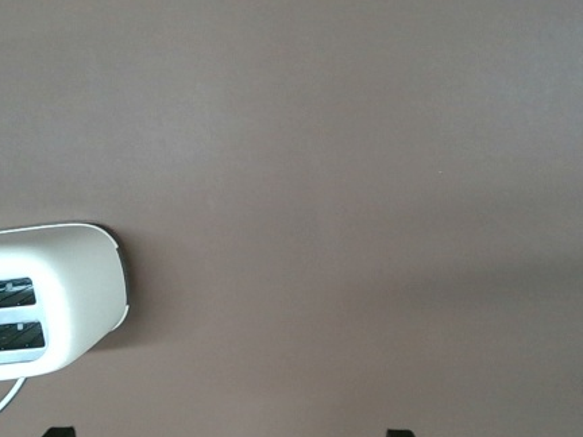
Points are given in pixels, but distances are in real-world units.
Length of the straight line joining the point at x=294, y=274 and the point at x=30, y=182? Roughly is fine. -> Roughly 33 cm.
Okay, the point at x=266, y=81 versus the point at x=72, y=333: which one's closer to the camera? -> Should be the point at x=72, y=333.
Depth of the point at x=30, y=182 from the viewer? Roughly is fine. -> 61 cm from the camera.
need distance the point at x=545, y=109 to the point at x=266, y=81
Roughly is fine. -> Close to 31 cm.
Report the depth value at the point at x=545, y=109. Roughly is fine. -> About 59 cm from the camera.
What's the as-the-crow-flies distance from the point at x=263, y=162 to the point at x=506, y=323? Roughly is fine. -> Around 34 cm.
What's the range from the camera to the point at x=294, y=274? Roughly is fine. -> The point at x=294, y=274 sits about 62 cm away.
